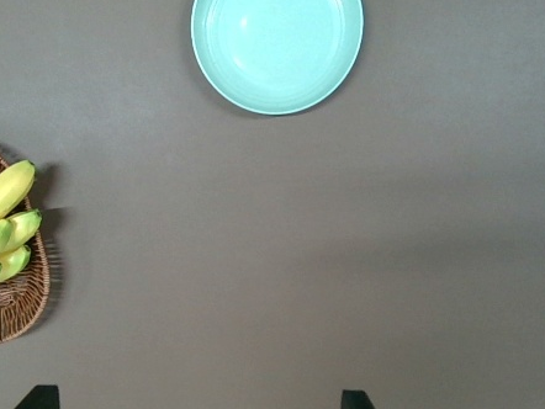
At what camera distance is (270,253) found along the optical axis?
63.2cm

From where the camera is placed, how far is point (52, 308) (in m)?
0.630

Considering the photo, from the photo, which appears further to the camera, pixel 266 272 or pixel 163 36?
pixel 266 272

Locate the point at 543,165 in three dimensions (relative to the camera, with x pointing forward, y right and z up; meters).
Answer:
(0.631, 0.338, 0.047)

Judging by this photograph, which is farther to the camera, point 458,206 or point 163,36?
point 458,206

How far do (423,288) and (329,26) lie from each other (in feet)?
1.165

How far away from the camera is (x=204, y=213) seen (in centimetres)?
62.0

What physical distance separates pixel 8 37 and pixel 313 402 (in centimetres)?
62.9

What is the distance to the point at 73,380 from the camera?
646 mm

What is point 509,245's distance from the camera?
0.645m

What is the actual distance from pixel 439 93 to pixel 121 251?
0.451 metres

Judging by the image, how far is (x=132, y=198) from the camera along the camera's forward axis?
614 millimetres

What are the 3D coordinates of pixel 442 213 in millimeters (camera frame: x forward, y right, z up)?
(634, 217, -13)

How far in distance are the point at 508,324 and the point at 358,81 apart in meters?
0.382

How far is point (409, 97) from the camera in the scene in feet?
2.008

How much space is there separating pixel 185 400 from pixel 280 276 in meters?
0.229

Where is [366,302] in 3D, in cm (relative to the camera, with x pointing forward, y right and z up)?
(64.7, 12.6, -13.2)

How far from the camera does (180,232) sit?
622 mm

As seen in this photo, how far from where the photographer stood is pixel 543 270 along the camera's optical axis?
25.64 inches

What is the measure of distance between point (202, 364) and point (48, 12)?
49.7cm

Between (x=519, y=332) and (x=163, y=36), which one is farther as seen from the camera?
(x=519, y=332)
